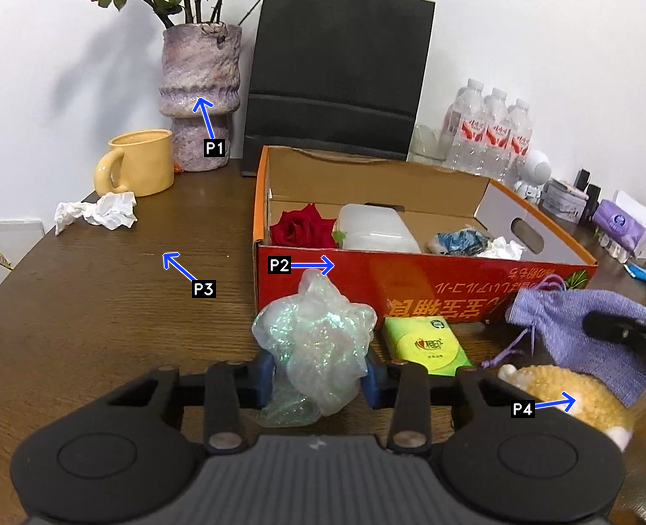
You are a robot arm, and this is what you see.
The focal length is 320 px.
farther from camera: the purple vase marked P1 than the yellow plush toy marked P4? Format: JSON {"estimate": true}
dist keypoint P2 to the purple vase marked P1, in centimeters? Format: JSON {"estimate_cm": 36.8}
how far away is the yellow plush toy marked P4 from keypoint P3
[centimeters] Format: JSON {"estimate_cm": 33.7}
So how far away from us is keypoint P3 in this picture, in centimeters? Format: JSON {"estimate_cm": 27.3}
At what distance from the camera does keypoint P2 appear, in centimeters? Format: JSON {"estimate_cm": 18.1}
